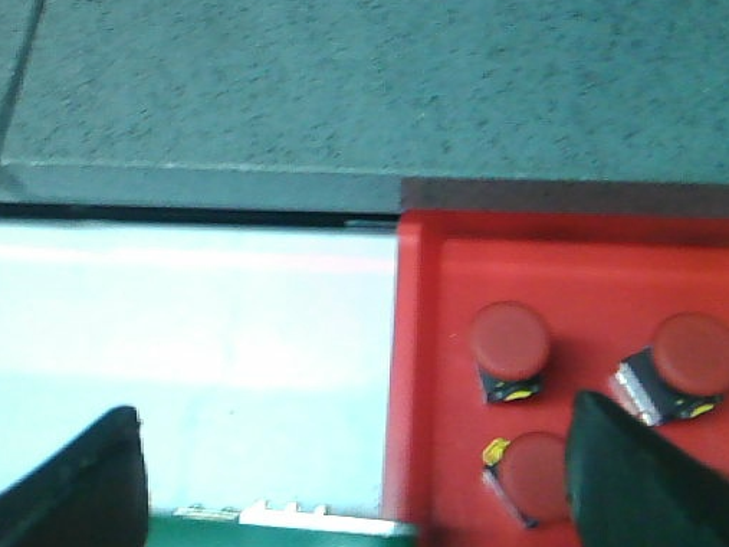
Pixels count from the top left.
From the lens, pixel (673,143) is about 33.2 cm away.
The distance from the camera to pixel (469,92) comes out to 35.6 cm.
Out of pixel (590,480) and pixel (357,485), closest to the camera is pixel (590,480).
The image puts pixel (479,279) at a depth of 41.4 cm.
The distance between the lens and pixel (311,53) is 37.7 cm.
